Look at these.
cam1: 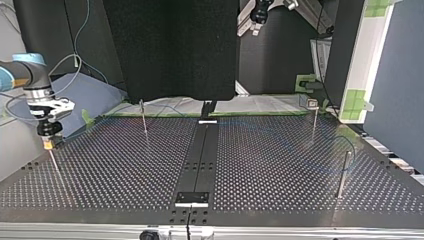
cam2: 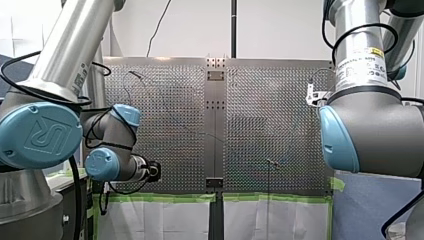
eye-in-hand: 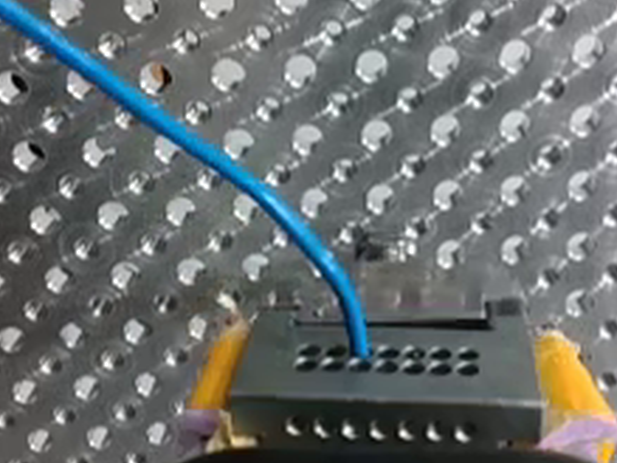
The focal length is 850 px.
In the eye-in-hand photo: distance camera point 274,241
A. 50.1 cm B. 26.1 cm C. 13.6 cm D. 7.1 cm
B. 26.1 cm
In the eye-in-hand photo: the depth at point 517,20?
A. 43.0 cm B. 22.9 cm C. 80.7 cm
B. 22.9 cm
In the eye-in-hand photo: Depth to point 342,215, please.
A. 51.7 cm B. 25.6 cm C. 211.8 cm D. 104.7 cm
B. 25.6 cm
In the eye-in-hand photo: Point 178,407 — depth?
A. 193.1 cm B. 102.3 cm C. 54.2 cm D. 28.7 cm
D. 28.7 cm
